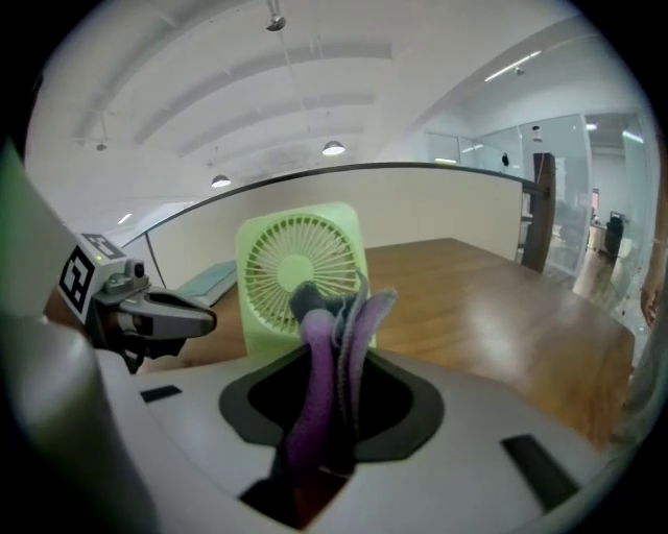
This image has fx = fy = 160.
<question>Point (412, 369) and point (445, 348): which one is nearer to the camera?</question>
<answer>point (412, 369)</answer>
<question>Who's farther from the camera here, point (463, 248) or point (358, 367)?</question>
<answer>point (463, 248)</answer>
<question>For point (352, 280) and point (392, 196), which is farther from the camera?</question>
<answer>point (392, 196)</answer>
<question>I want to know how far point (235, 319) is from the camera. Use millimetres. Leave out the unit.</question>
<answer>247</answer>
